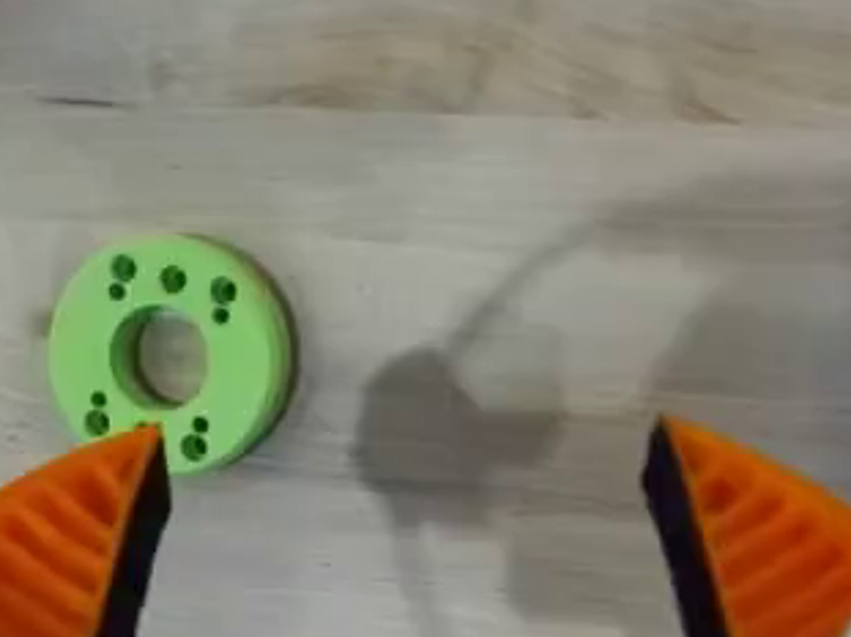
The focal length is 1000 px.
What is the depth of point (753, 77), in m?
0.332
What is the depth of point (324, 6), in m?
0.358
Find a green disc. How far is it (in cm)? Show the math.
Pixel: (184, 274)
Opposite edges: (50, 354), (291, 354)
Span in the image = 291 − 50 = 241 px
Actual span ≈ 9.0 cm
Depth = focal length × actual span / span in the image = 1000 × 9.0 / 241 = 37.3 cm
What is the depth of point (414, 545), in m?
0.368
